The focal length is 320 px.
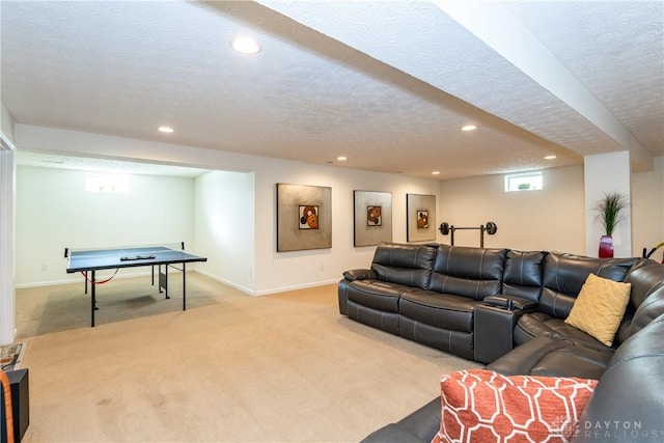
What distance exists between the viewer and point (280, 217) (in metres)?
5.63

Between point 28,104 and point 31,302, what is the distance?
3.74m

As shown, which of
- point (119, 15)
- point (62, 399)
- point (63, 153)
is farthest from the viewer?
point (63, 153)

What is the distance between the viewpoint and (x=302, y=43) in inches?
77.9

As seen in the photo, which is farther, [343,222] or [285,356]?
[343,222]

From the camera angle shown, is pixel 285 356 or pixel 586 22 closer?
pixel 586 22

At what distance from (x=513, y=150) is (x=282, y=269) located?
172 inches

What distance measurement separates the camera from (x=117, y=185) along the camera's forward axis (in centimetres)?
720

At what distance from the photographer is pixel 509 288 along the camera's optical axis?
3.18 m

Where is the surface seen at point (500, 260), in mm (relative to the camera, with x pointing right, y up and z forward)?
(1791, -419, 3350)

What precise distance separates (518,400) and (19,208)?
8.55 meters

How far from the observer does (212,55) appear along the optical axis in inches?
82.9

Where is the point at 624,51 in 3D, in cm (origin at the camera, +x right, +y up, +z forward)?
(192, 112, 207)

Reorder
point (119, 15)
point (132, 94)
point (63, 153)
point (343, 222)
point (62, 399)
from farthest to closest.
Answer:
point (343, 222)
point (63, 153)
point (132, 94)
point (62, 399)
point (119, 15)

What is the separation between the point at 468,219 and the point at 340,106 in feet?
21.9

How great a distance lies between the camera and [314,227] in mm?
6094

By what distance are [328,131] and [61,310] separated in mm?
4630

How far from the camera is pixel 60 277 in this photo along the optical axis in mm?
6551

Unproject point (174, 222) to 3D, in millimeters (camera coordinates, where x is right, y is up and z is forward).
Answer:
(-3957, -26, 7938)

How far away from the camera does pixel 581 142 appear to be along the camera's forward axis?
11.8ft

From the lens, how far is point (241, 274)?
5844 mm

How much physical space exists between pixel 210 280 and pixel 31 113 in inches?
171

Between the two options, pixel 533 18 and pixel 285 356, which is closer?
pixel 533 18
